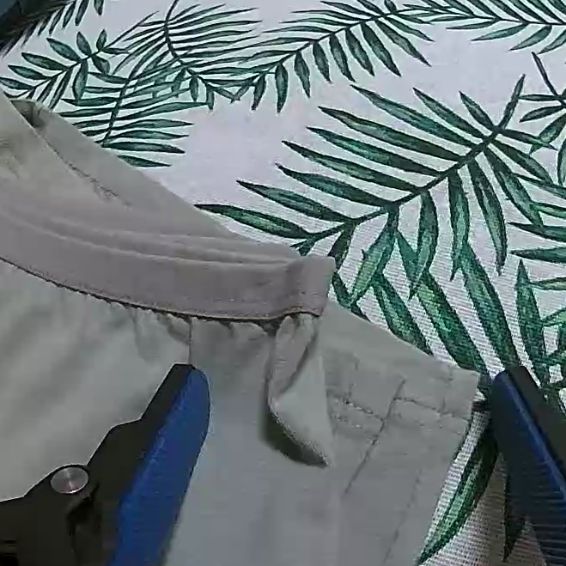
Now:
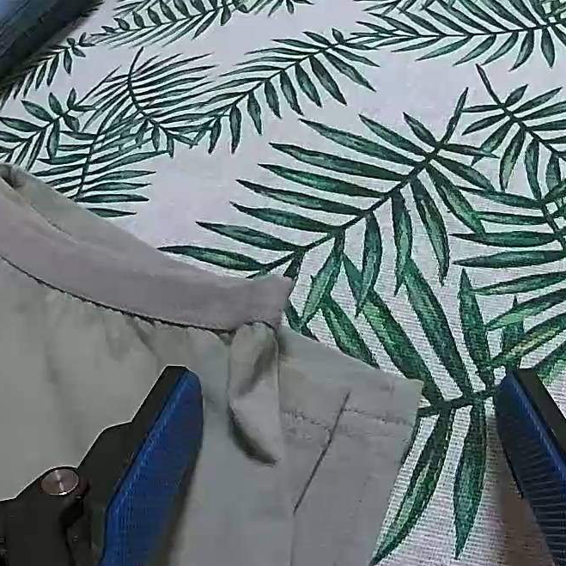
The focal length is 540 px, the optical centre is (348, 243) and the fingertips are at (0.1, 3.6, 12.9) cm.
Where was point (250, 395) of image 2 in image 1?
[294, 389]
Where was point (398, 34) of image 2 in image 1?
[452, 12]
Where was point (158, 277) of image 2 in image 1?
[187, 267]
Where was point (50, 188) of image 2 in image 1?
[75, 130]
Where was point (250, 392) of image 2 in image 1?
[293, 386]
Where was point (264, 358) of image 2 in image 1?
[309, 350]
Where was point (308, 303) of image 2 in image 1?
[359, 280]
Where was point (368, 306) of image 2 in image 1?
[422, 288]
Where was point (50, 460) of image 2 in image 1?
[61, 459]
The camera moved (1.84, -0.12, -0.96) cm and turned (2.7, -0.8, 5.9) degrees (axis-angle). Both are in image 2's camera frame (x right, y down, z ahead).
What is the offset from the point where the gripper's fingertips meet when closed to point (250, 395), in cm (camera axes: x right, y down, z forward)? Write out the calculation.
Same point in image 1: (294, 389)
Lens distortion: small
Without the rotation = (294, 389) rotated by (-2.7, 0.8, -5.9) degrees = (318, 421)
Shift in x = 318 - 250 = 68 px
Pixels from centre = 318 - 348 = -30 px
Depth = (focal length * move right - pixels from centre * move ahead) / shift = (540 * 1.84 - (-30) * (-0.96)) / 68 = (993.6 - 28.8) / 68 = 964.8 / 68 = 14.2 cm
Right of the camera ≈ -2.7 cm
Down from the camera ≈ 4.2 cm
From the fingertips = (right, down, depth) - fingertips = (-2.7, 4.2, 14.2) - (0.1, 3.6, 12.9) = (-2.8, 0.6, 1.3) cm
If I closed now, would that point be between the fingertips? maybe
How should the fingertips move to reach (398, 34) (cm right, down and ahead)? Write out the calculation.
Same point in image 1: (452, 12)
Lens distortion: too large to triangulate
Depth by eye ≈ 26.4 cm
Right of the camera ≈ 2.6 cm
Down from the camera ≈ -10.8 cm
From the fingertips = (right, down, depth) - fingertips = (2.6, -10.8, 26.4) - (0.1, 3.6, 12.9) = (2.5, -14.4, 13.5) cm
If I closed now, would that point be between the fingertips? no
